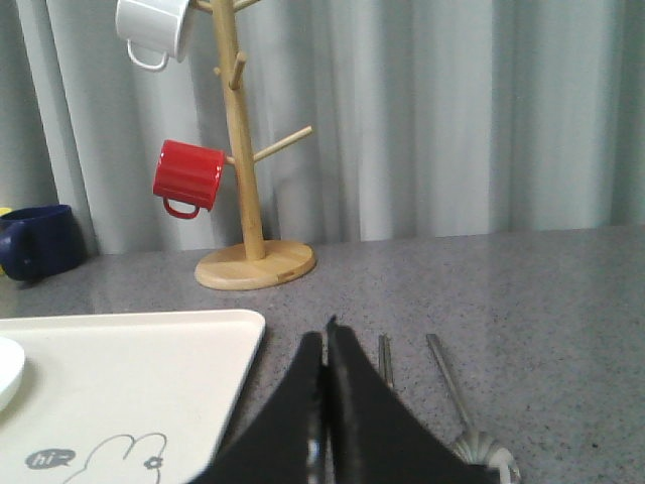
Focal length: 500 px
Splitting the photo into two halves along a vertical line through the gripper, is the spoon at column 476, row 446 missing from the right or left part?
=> left
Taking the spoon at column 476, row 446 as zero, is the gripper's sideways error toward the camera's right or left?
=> left
